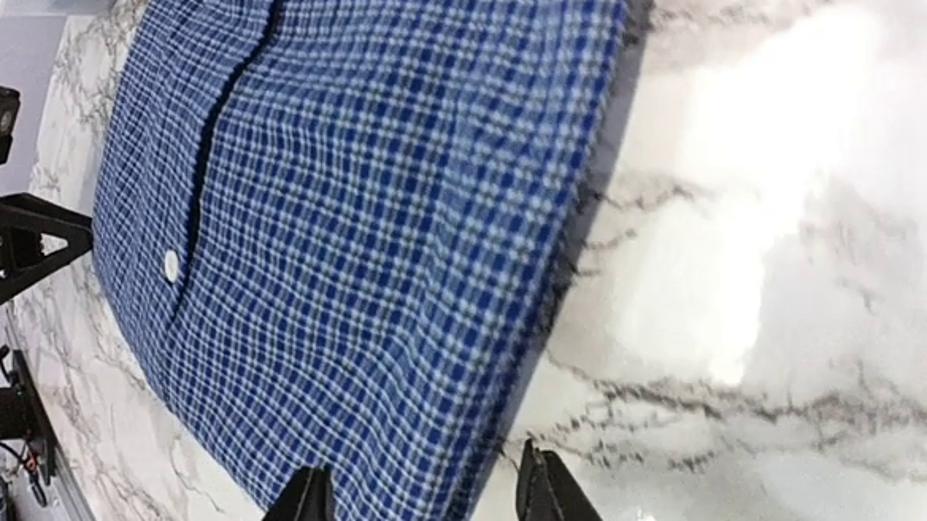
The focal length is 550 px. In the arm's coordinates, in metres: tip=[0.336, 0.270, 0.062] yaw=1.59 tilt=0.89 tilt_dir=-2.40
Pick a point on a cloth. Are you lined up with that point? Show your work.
Cloth: at (367, 75)
Going straight down, the gripper lands at: (540, 432)
Offset right in the image ≈ -0.039 m
Offset up in the image ≈ 0.102 m
Image right, in the arm's axes = (cos(yaw), sin(yaw)) = (cos(1.59), sin(1.59)) = (-0.019, 1.000)
Image up, in the arm's axes = (-sin(yaw), cos(yaw)) = (-1.000, -0.019)
Move = offset right × image right + offset up × image up = -0.039 × (-0.019, 1.000) + 0.102 × (-1.000, -0.019) = (-0.101, -0.041) m
New position = tip + move = (0.336, 0.270) + (-0.101, -0.041) = (0.235, 0.229) m
Length of the move = √((-0.101)² + (-0.041)²) = 0.109 m
Lined up (within 0.02 m)? 0.109 ≥ 0.02, so no
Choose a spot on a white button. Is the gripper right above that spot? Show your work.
White button: at (170, 269)
Going straight down, the gripper lands at: (540, 432)
Offset right in the image ≈ -0.143 m
Offset up in the image ≈ 0.049 m
Image right, in the arm's axes = (cos(yaw), sin(yaw)) = (cos(1.59), sin(1.59)) = (-0.019, 1.000)
Image up, in the arm's axes = (-sin(yaw), cos(yaw)) = (-1.000, -0.019)
Move = offset right × image right + offset up × image up = -0.143 × (-0.019, 1.000) + 0.049 × (-1.000, -0.019) = (-0.046, -0.144) m
New position = tip + move = (0.336, 0.270) + (-0.046, -0.144) = (0.290, 0.126) m
Length of the move = √((-0.046)² + (-0.144)²) = 0.151 m
Lined up (within 0.02 m)? 0.151 ≥ 0.02, so no
